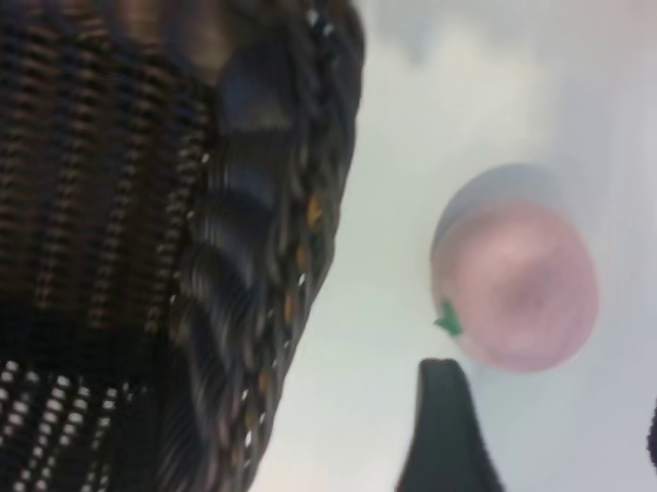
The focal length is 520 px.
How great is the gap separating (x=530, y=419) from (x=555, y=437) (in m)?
0.017

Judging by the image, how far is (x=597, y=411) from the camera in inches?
10.62

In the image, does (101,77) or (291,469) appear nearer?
(101,77)

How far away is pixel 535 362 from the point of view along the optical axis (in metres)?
0.214

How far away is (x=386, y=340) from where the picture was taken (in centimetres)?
25.7

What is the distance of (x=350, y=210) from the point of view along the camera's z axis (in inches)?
9.76

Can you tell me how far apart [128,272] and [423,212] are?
135 millimetres

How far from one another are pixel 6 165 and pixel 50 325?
0.069 meters

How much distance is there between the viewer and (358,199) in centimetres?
24.7

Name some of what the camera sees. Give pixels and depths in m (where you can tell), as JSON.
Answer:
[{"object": "woven wall", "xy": [267, 267]}, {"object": "peach", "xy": [515, 283], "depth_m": 0.212}]

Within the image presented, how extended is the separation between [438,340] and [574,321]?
6.7 cm

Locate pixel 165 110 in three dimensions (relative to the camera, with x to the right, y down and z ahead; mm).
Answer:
(-66, -49, 209)

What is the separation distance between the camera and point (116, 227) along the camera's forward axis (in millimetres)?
221

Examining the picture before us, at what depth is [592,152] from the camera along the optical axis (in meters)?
0.253

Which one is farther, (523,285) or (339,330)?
(339,330)

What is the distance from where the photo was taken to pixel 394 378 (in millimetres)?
259

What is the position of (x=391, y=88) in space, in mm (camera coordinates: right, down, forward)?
(27, -67, 242)

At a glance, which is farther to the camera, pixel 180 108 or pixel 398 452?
pixel 398 452
